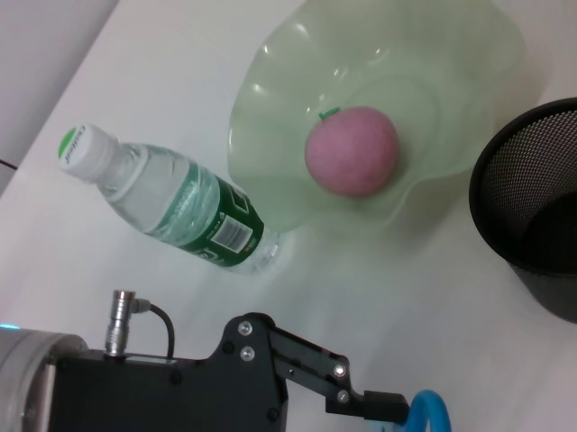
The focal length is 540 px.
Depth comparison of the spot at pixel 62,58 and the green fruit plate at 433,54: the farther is the spot at pixel 62,58.
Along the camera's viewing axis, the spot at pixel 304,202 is 15.9 inches out.
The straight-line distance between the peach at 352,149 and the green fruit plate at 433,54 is 4.4 inches.
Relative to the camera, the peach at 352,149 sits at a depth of 14.2 inches.
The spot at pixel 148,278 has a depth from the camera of 19.7 inches.
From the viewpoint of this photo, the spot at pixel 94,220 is 22.8 inches away.
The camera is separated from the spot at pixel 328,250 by 15.9 inches.
